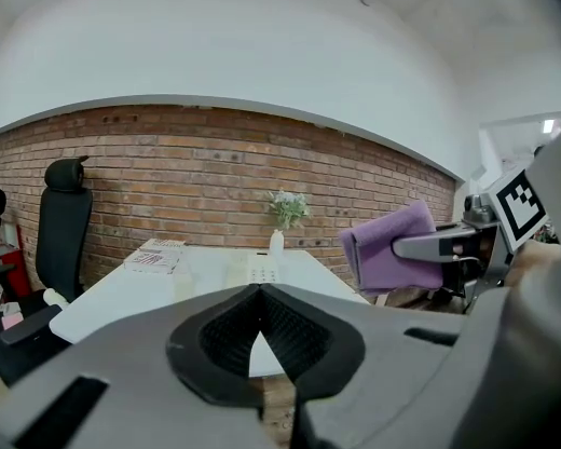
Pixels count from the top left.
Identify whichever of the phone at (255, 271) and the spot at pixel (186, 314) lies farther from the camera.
phone at (255, 271)
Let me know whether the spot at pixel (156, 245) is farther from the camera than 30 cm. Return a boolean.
true
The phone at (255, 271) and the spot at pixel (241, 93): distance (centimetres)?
69.3
